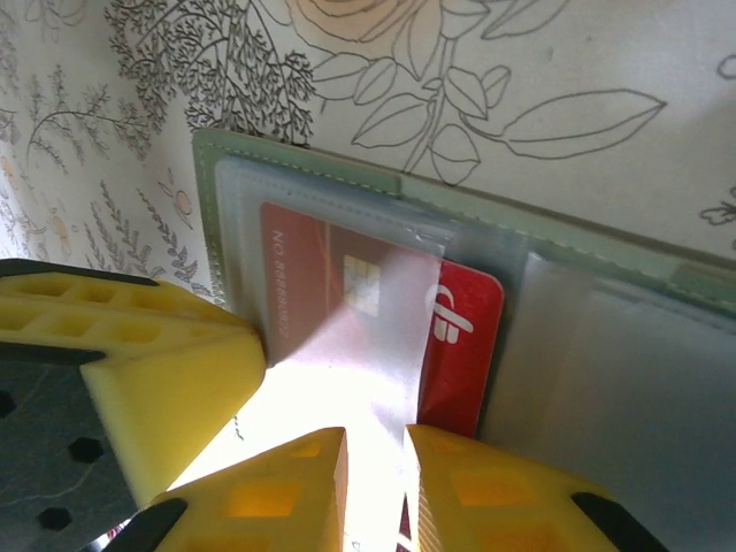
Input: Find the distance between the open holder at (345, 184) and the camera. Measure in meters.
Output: Its depth is about 0.087 meters.
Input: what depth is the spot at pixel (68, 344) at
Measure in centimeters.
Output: 8.7 centimeters from the camera.
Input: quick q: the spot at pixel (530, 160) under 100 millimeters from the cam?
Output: Yes.
